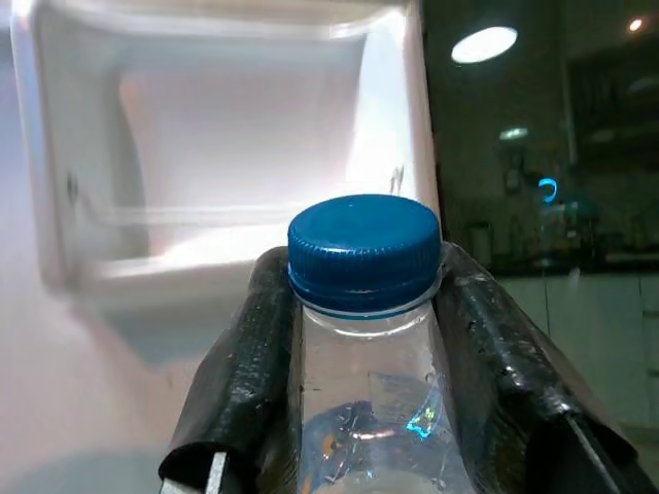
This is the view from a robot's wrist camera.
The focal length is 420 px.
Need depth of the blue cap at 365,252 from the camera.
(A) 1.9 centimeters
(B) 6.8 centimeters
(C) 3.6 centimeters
B
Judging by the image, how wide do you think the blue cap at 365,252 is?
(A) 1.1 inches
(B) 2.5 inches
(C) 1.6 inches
A
